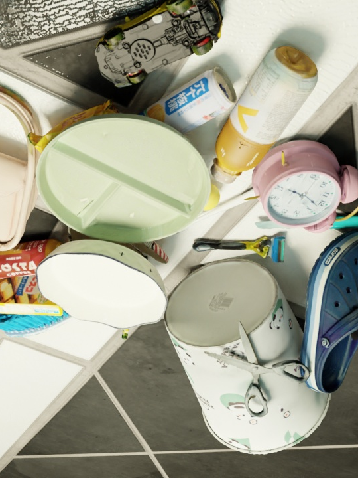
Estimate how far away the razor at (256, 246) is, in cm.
95.4
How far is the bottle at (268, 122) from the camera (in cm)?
75.2
